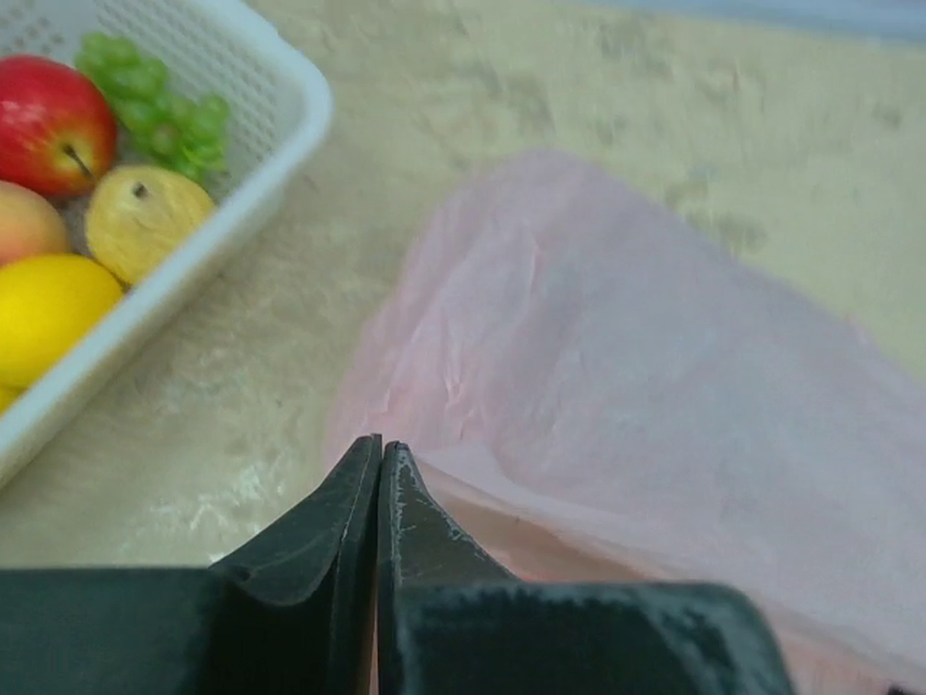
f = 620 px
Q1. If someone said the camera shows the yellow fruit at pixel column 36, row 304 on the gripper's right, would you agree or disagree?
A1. disagree

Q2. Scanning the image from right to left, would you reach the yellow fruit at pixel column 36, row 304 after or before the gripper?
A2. after

